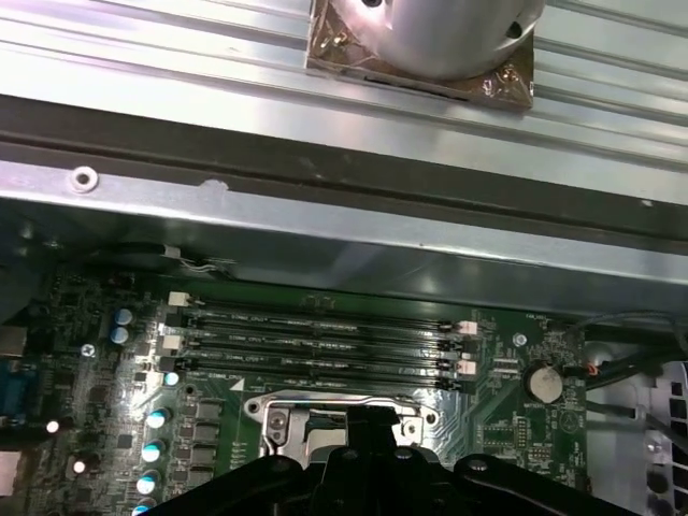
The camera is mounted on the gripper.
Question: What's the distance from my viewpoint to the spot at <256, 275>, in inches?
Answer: 8.3 in

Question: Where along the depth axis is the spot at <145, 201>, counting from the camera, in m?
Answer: 0.078 m

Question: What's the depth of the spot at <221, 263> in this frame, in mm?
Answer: 195 mm

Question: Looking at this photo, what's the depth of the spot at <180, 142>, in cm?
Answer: 8.0 cm

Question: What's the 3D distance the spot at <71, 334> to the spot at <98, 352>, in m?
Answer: 0.015 m

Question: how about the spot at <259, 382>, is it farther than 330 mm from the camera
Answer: no

